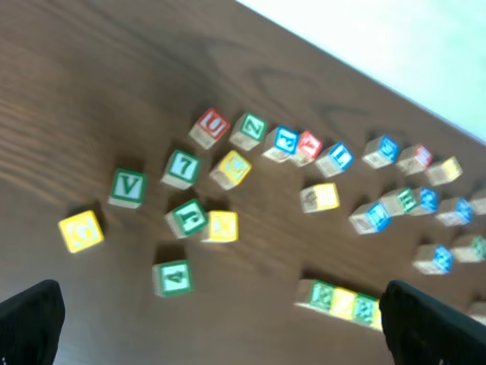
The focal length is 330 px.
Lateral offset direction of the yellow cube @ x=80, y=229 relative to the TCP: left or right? Left
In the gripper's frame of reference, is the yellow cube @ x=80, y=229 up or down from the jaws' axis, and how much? Down by 9.7 centimetres
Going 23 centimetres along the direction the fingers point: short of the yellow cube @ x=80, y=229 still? No
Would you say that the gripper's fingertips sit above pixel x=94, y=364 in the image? Yes
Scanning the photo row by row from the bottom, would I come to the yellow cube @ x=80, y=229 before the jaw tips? No
